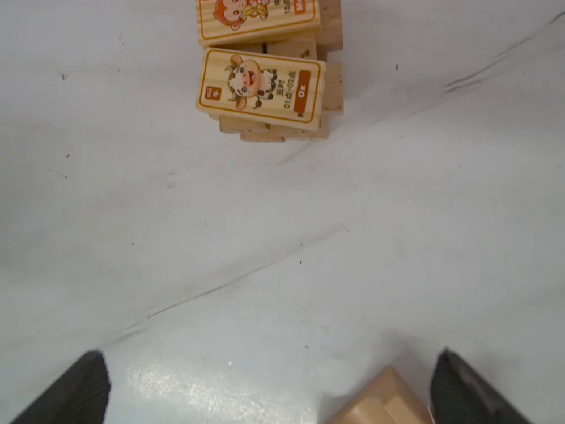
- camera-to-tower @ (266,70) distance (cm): 17.2
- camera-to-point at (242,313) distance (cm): 24.4
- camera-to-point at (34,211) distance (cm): 26.4
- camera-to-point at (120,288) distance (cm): 25.7
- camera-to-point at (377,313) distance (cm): 23.0
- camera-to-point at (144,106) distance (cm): 24.5
